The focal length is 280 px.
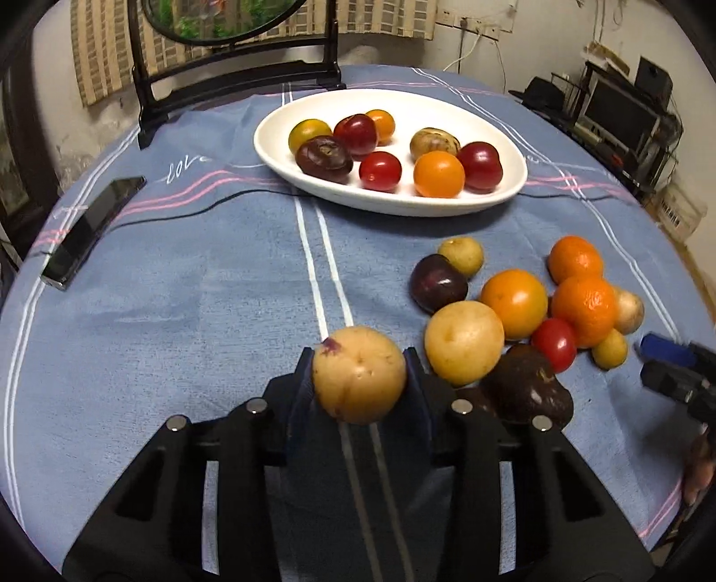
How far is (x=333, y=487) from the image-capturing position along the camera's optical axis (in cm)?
9.2

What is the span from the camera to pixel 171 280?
0.489ft

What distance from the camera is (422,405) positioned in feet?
0.267

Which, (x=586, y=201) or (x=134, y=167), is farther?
(x=134, y=167)

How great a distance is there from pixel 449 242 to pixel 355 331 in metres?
0.082

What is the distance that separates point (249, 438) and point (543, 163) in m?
0.381

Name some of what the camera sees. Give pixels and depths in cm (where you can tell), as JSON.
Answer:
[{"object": "black phone", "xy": [91, 230]}, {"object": "white plate", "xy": [509, 179]}, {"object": "round tan fruit", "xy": [358, 381], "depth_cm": 9.6}]

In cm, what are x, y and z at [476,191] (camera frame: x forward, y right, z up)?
(20.2, 9.7, 7.6)

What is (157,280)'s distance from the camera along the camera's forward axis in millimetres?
149

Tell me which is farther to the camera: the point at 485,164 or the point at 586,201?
the point at 586,201

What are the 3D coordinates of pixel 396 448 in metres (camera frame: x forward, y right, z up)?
(0.104, 0.017, -0.072)

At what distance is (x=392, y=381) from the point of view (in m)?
0.098

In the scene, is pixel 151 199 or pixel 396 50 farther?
pixel 396 50

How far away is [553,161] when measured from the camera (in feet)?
0.888

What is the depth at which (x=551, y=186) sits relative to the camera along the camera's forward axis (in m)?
0.236

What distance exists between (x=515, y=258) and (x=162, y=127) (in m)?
0.550

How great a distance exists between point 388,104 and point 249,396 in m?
0.342

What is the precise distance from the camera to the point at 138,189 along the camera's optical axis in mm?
215
